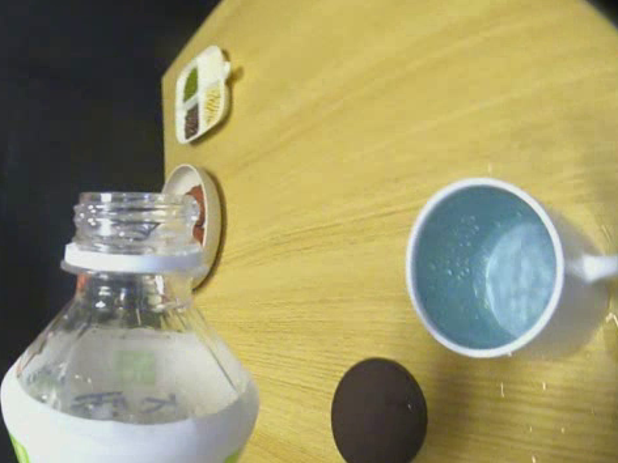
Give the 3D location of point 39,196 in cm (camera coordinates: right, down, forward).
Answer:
(-45.2, -9.1, 64.4)

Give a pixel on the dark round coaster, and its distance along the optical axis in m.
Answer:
(379, 416), 0.326 m

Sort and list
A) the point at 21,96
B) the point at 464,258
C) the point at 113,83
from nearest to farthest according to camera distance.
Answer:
the point at 464,258
the point at 21,96
the point at 113,83

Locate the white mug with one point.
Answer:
(499, 270)

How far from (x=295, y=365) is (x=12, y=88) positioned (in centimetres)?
79.4

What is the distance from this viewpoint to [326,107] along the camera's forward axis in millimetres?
459

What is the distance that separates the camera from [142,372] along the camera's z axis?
7.1cm

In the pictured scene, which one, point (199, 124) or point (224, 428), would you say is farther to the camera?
point (199, 124)

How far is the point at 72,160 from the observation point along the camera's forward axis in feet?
2.31

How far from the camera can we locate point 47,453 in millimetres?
57

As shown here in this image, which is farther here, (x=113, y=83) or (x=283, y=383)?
(x=113, y=83)

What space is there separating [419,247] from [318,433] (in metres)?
0.25

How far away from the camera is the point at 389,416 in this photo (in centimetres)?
31.8

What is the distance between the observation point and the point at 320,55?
471 mm

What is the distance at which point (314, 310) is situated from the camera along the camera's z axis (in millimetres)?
424

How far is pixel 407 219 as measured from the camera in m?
0.36

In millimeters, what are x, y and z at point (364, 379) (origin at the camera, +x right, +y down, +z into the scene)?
(55, 138, 351)

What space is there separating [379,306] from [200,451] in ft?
1.01

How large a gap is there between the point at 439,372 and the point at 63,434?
28.9 centimetres
